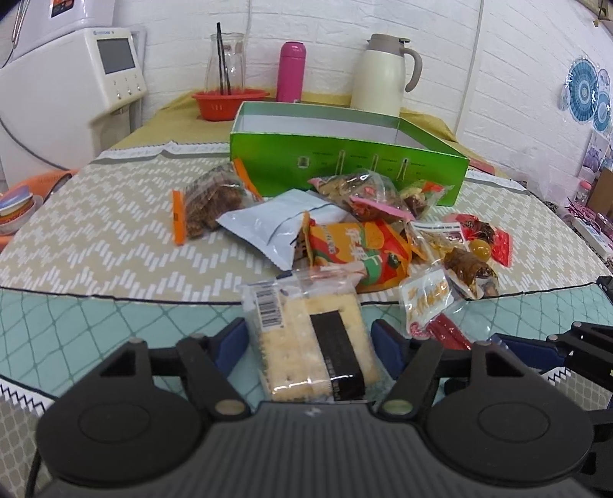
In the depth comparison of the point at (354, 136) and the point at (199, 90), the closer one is the point at (354, 136).
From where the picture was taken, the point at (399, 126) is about 465 millimetres away.
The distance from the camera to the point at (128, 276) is 181 millimetres.
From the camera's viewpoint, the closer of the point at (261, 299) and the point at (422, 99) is the point at (261, 299).
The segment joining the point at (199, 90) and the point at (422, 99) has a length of 647 millimetres.
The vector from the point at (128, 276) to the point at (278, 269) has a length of 117 millimetres.
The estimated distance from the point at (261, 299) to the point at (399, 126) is 444 millimetres.
